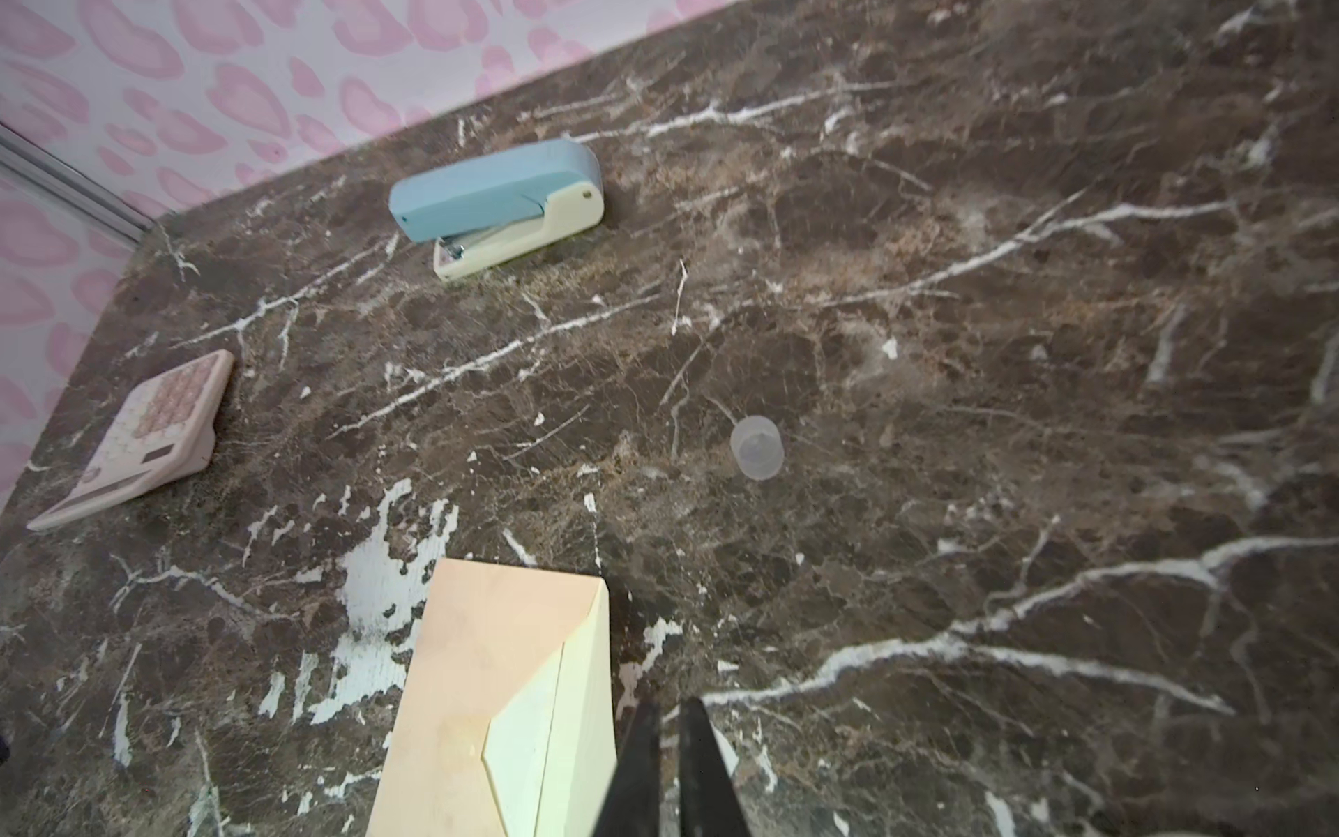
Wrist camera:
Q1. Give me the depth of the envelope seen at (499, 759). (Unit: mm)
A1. Depth: 238 mm.

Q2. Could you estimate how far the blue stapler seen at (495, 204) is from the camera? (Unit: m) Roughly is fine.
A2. Roughly 0.33 m from the viewpoint.

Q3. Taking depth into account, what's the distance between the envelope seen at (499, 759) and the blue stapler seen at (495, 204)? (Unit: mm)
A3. Roughly 322 mm.

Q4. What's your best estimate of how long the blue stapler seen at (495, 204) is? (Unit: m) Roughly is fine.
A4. That's around 0.15 m.

